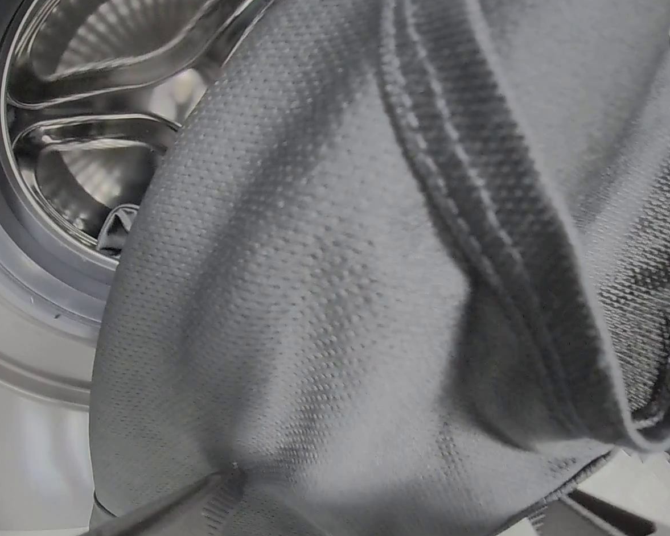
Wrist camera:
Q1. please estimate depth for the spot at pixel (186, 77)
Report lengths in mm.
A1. 345 mm

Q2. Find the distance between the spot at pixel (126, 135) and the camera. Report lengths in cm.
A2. 34.9 cm

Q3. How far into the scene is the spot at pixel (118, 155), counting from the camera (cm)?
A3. 36.8 cm

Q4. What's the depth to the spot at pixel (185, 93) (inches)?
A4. 14.0 in

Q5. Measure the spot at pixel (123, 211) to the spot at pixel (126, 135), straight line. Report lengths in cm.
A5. 12.5 cm

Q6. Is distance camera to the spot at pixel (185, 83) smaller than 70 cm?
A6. yes

